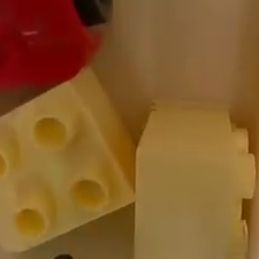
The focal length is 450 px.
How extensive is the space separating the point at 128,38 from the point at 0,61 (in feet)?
0.109

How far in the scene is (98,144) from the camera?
0.103m

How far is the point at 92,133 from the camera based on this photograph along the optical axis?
0.337 ft

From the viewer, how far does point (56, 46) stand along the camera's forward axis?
0.092 metres

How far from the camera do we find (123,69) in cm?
11.6

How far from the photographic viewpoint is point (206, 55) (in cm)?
11.0

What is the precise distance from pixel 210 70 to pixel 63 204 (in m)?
0.048

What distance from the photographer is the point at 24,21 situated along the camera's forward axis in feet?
0.286

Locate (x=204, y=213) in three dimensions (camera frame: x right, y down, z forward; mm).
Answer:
(15, 17, 92)

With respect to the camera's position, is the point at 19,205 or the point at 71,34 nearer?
the point at 71,34

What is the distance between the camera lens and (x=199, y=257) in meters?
0.095

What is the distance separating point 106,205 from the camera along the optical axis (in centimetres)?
10.7

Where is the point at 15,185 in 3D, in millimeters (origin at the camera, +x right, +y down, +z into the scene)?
(-27, 13, 111)

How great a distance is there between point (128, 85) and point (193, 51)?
1.9 cm

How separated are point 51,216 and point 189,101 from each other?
0.044m

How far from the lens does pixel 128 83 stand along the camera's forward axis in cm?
11.7

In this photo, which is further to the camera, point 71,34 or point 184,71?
point 184,71

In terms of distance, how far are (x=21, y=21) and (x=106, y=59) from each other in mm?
32

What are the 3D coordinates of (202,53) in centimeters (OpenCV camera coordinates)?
(1.8, -1.9, 11.0)

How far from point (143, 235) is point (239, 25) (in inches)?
2.13
